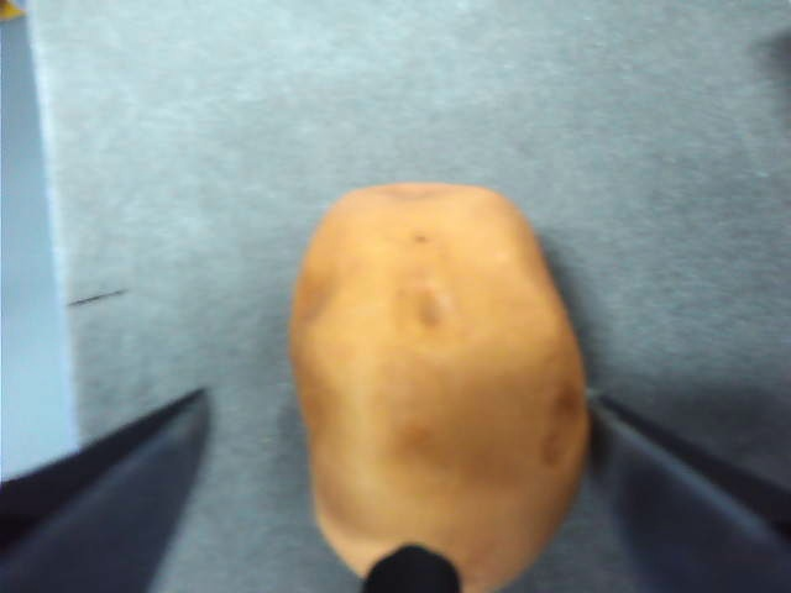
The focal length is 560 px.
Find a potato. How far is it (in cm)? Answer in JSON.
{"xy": [436, 383], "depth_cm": 9.9}
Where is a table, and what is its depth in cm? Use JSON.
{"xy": [371, 99], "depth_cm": 18.6}
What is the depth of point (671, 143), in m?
0.17
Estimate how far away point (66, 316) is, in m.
0.18
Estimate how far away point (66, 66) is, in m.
0.20
